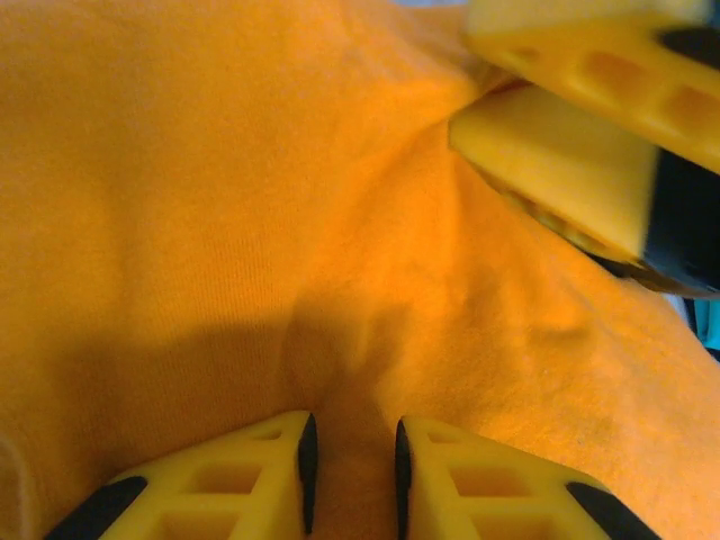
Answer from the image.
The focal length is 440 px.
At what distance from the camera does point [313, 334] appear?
9.0 centimeters

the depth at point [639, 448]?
11.0 centimeters

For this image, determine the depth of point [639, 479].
10.9 centimeters

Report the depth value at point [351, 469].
8.4 centimeters

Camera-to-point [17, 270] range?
6.6 centimeters

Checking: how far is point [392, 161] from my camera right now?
10.5 centimeters

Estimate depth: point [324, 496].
8.1 centimeters

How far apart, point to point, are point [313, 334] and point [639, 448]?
8.9 centimeters

